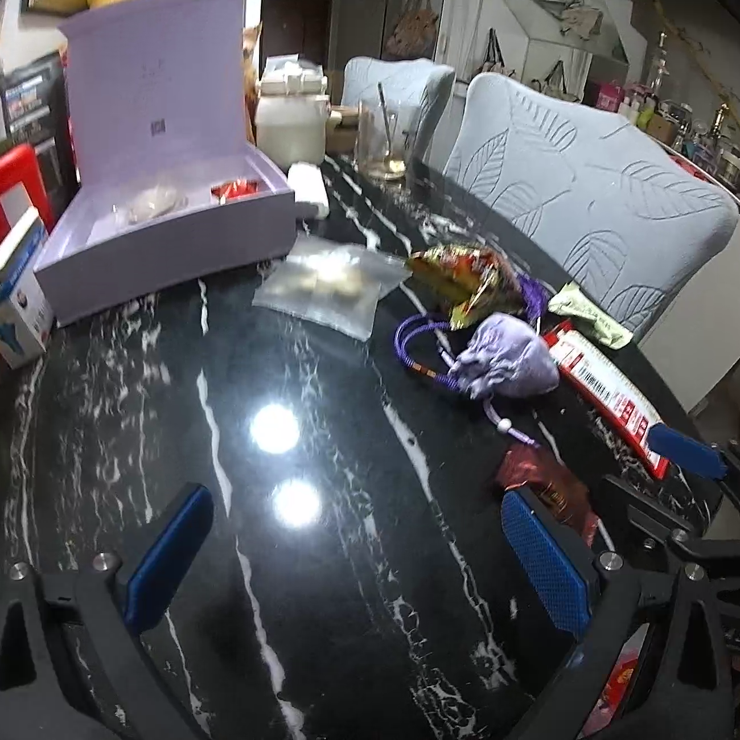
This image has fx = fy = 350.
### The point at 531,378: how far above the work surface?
1.0 inches.

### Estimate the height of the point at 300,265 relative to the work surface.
1.2 inches.

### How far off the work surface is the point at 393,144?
2.1 inches.

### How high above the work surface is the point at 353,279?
1.0 inches.

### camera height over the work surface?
6.2 inches.

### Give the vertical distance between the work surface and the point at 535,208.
0.6 inches.

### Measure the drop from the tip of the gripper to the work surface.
1.3 inches.

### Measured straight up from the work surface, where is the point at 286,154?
1.3 inches.

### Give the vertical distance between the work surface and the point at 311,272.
1.2 inches.

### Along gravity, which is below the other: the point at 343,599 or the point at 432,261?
The point at 343,599.

